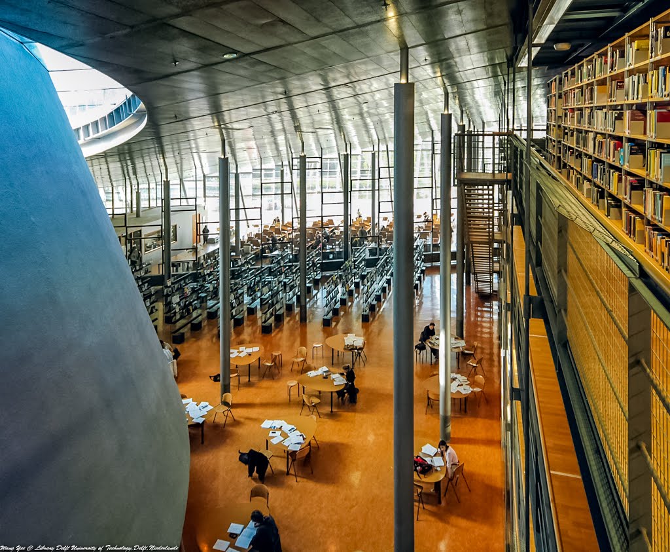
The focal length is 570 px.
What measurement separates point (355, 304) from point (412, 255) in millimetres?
10110

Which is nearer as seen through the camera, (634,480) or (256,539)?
(634,480)

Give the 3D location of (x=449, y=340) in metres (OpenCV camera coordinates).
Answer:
(1.46, 0.82, 7.25)

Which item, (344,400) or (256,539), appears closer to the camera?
(256,539)

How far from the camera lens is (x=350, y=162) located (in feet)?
54.0

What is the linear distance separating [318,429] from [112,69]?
540 centimetres

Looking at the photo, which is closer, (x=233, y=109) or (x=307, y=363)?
(x=233, y=109)

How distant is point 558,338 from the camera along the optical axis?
2.10m

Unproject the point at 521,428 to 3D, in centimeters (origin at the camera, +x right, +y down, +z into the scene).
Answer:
(132, 108, 400)

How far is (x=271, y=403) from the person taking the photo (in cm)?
898

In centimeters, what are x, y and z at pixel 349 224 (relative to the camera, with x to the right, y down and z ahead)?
(44, -161, 1759)

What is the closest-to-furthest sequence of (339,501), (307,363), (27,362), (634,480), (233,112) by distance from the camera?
(634,480) → (27,362) → (339,501) → (233,112) → (307,363)

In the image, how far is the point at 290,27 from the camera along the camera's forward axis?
13.9 feet

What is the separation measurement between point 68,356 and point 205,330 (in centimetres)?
1070

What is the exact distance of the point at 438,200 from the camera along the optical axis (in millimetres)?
17750

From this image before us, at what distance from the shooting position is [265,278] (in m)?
16.0

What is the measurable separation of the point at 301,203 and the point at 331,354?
4.05 metres

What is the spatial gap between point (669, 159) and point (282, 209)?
14.8m

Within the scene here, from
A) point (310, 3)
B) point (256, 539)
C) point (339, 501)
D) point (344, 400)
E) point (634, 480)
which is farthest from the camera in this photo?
point (344, 400)

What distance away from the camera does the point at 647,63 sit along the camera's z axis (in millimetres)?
3947

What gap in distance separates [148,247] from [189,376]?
27.0 ft

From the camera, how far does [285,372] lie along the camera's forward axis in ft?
33.6

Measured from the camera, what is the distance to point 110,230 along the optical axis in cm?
387
